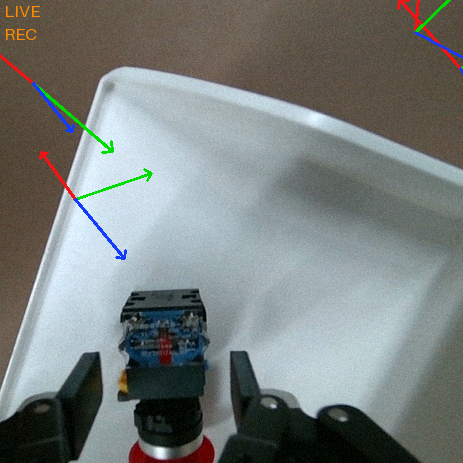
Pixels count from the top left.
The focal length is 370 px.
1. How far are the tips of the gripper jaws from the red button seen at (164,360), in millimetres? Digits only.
17
